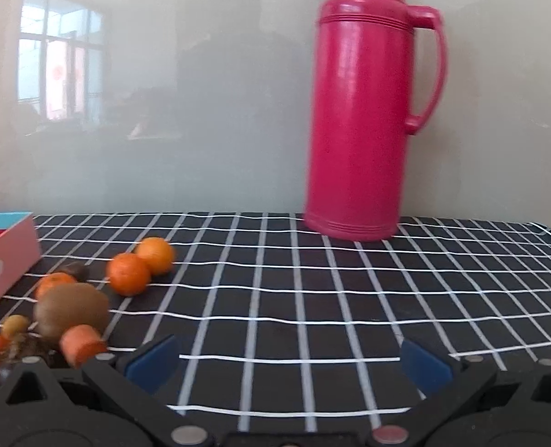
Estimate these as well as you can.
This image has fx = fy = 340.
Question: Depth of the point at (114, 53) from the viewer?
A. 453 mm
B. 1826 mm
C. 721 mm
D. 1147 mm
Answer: A

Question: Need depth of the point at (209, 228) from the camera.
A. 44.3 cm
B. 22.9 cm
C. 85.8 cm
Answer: A

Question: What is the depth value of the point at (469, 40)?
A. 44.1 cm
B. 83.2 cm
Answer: A

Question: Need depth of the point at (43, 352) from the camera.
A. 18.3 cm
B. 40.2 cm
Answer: A

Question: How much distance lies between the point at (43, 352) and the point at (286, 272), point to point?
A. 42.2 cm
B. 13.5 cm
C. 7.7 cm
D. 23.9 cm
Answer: D

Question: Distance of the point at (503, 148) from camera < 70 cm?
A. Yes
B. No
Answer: A

